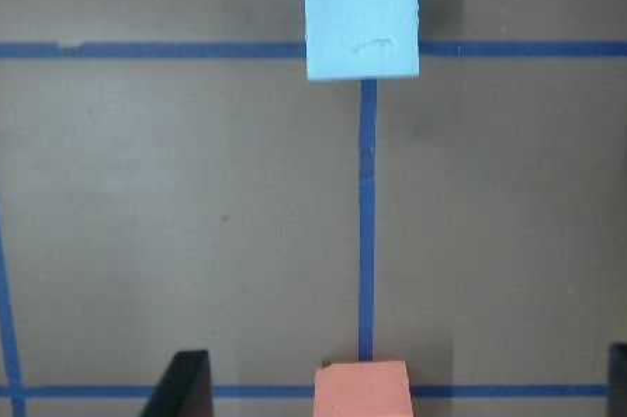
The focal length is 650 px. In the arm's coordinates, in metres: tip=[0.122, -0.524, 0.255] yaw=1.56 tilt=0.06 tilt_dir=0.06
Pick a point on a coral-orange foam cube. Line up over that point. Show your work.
Coral-orange foam cube: at (362, 399)
Going straight down, the gripper lands at: (374, 145)
Error right in the image ≈ -0.011 m
Error up in the image ≈ -0.153 m
Image right, in the arm's axes = (cos(yaw), sin(yaw)) = (cos(1.56), sin(1.56)) = (0.011, 1.000)
Image up, in the arm's axes = (-sin(yaw), cos(yaw)) = (-1.000, 0.011)
Move = error right × image right + error up × image up = -0.011 × (0.011, 1.000) + (-0.153) × (-1.000, 0.011) = (0.153, -0.013) m
Target = tip + move = (0.122, -0.524) + (0.153, -0.013) = (0.275, -0.537) m
Length of the move = √(0.153² + (-0.013)²) = 0.154 m
Lined up already (within 0.02 m)? 0.154 ≥ 0.02, so no
